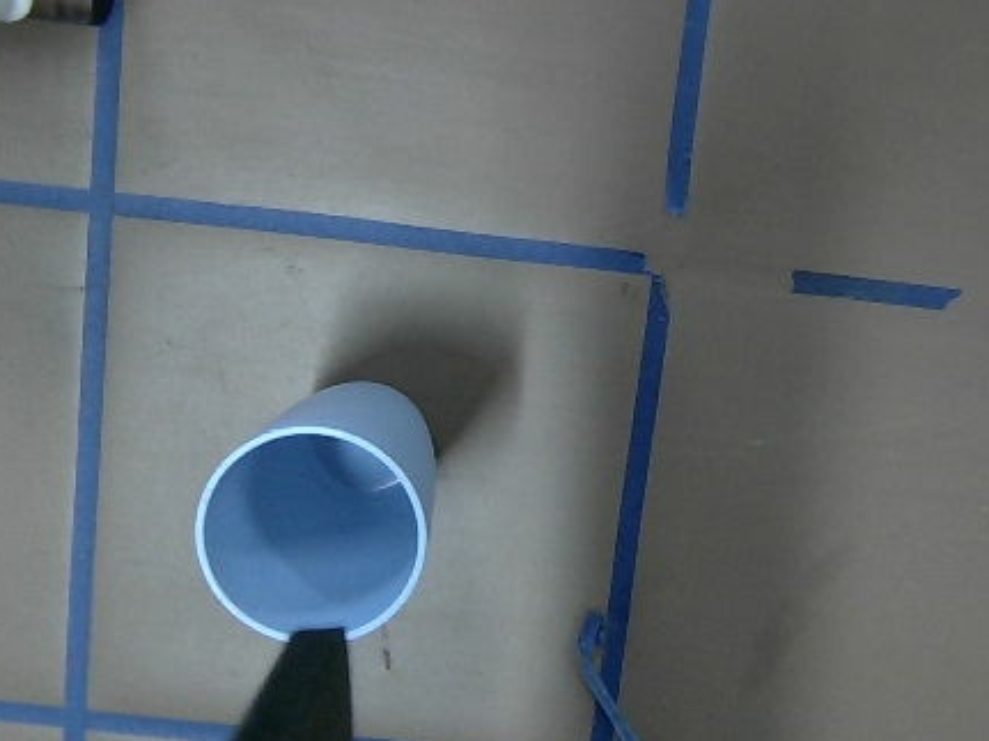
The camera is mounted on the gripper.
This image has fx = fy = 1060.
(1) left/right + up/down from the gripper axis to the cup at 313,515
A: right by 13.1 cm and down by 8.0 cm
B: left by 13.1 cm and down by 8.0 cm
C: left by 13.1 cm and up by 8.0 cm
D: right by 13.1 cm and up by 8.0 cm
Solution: B
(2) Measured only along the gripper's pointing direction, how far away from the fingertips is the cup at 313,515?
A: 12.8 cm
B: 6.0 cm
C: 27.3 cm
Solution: C
